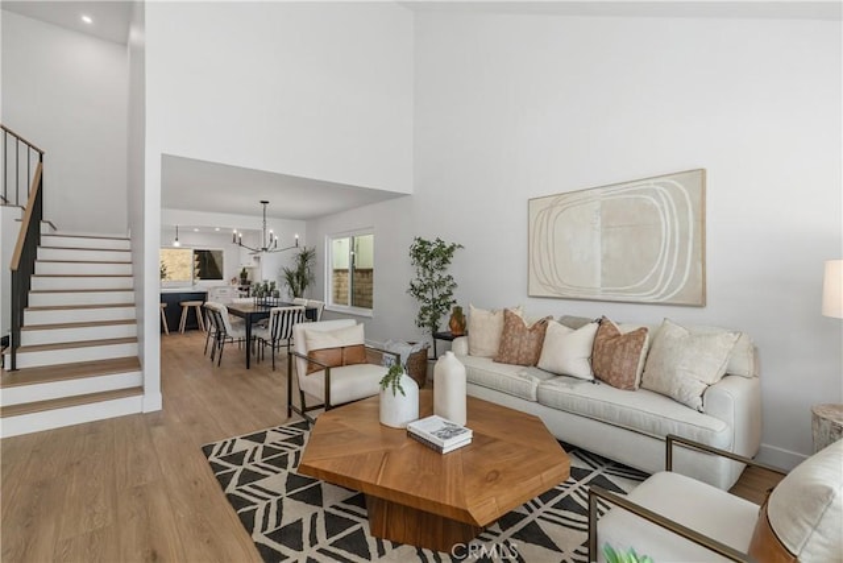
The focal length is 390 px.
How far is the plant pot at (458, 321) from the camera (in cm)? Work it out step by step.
Endpoints: (457, 305), (457, 336)
True size ≈ 35.2 cm
Size in the image = 336 − 305 = 31 px
Distance from the camera = focal length × true size ÷ size in the image = 390 × 35.2 ÷ 31 = 442.8 cm
